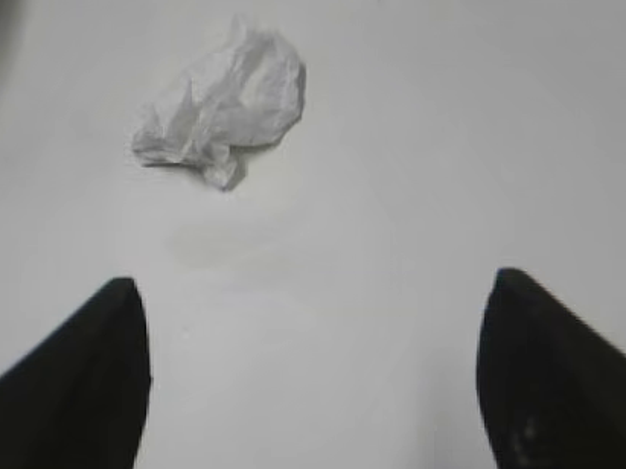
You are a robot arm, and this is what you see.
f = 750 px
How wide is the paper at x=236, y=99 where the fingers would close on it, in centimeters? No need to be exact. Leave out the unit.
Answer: 4
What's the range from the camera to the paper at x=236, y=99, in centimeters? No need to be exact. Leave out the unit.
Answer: 28
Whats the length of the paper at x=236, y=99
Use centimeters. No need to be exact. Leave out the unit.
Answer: 7
